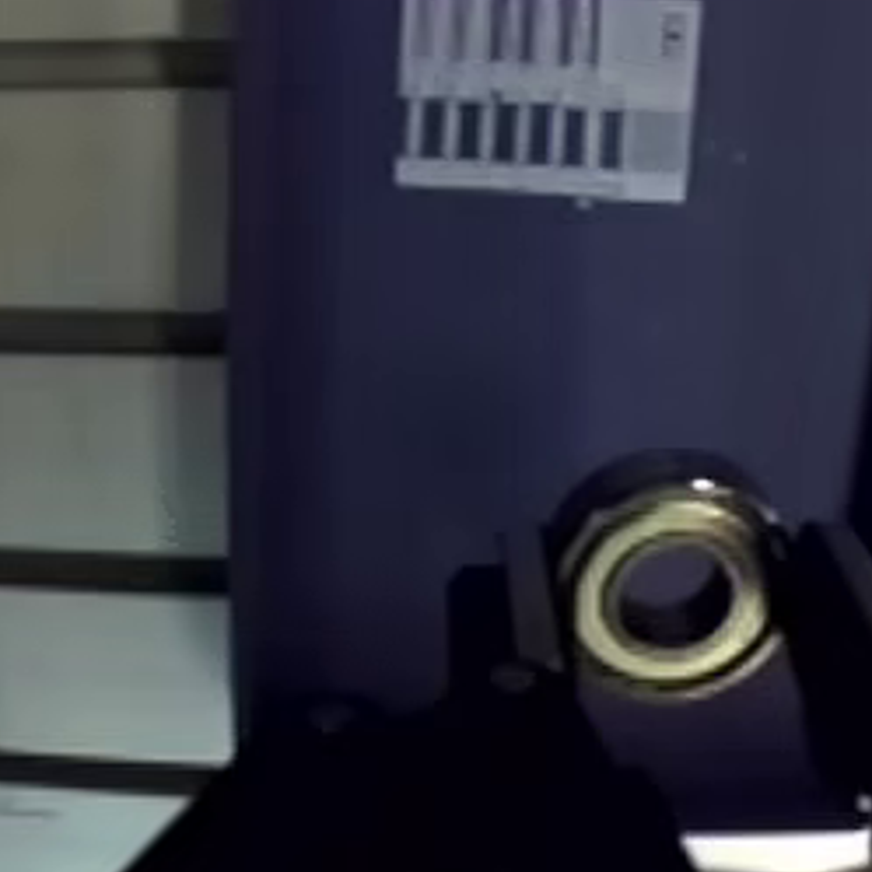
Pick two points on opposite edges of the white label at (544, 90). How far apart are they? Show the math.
True size ~ 5.0 cm
Endpoints: (397, 81), (690, 100)
Size in pixels = sqrt((690 - 397)**2 + (100 - 81)**2) = 294 px
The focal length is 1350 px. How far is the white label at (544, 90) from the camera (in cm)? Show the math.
Depth = focal length * true size / size in pixels = 1350 * 5.0 / 294 = 23.0 cm
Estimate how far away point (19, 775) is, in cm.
28.2
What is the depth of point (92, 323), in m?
0.247
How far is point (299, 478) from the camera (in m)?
0.247
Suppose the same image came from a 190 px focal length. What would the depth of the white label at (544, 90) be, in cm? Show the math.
Depth = focal length * true size / size in pixels = 190 * 5.0 / 294 = 3.2 cm
